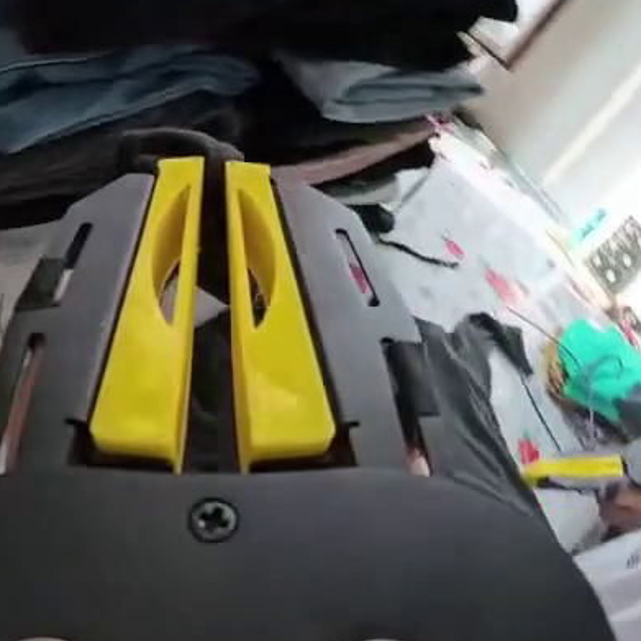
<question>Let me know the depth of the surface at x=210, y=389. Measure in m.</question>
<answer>roughly 0.528 metres</answer>
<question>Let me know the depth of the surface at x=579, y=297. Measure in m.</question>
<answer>roughly 1.845 metres</answer>
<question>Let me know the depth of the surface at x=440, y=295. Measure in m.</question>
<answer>roughly 1.061 metres</answer>
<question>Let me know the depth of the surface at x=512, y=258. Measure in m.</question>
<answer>roughly 1.569 metres</answer>
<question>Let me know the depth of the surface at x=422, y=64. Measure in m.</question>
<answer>roughly 0.550 metres</answer>
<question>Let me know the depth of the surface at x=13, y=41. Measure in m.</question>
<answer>roughly 0.287 metres</answer>
